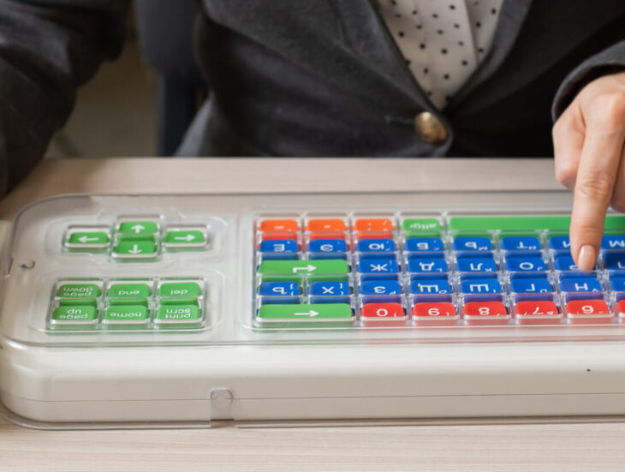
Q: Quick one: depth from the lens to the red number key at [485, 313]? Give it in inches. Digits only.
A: 22.3
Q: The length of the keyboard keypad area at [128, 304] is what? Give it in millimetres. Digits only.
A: 72
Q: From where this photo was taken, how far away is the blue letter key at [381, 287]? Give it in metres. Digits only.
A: 0.576
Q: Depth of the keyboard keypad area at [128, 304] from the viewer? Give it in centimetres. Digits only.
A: 56.7
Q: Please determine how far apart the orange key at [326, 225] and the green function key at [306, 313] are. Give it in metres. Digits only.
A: 0.069
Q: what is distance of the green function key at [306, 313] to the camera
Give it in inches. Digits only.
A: 22.2
